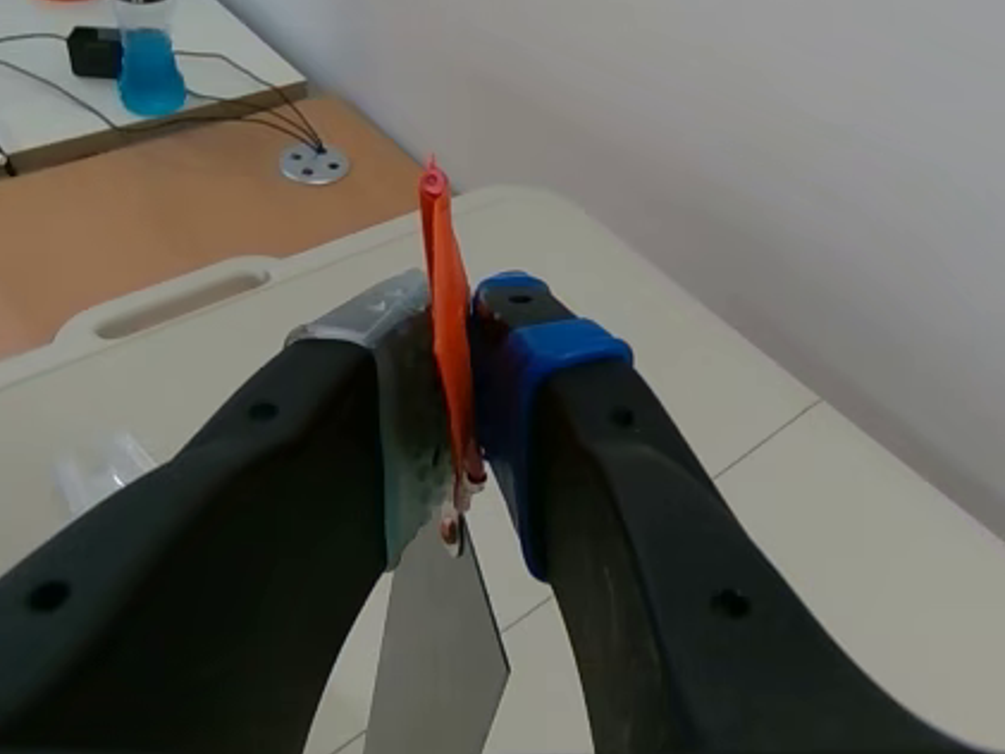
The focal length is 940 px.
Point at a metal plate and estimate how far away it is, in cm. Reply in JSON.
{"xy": [304, 165], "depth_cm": 101.7}
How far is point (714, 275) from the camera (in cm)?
79.4
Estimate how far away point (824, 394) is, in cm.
75.3
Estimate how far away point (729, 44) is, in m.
0.70
